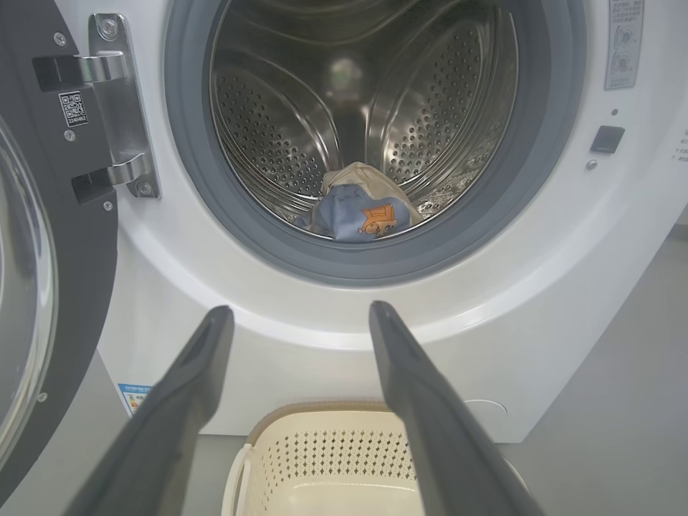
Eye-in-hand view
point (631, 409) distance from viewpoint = 64.3 cm
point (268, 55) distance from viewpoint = 57.2 cm
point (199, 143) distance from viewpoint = 29.2 cm
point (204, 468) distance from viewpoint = 46.4 cm
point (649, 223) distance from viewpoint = 34.0 cm
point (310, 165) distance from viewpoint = 66.6 cm
